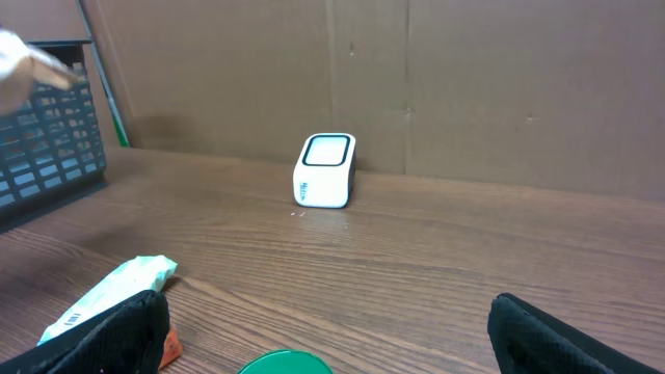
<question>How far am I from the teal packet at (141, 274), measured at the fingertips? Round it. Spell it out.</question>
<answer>Thirty-five centimetres</answer>
